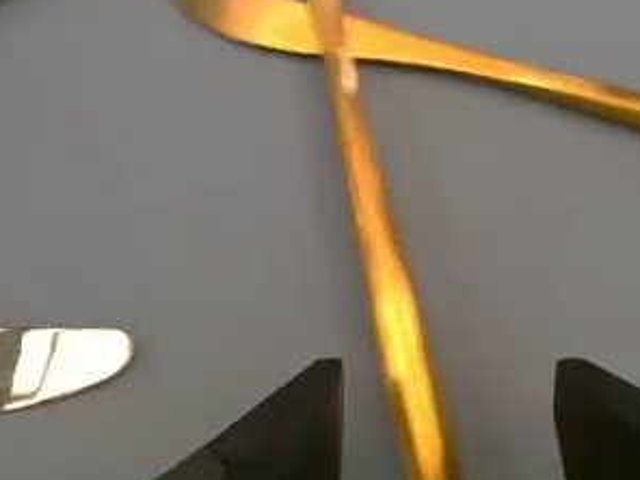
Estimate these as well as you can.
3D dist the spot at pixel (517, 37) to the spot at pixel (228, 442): 116mm
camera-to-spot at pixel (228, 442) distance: 76mm
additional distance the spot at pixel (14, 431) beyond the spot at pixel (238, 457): 49mm
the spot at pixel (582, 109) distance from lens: 144mm
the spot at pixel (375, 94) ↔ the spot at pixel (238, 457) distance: 95mm
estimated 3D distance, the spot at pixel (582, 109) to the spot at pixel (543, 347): 54mm
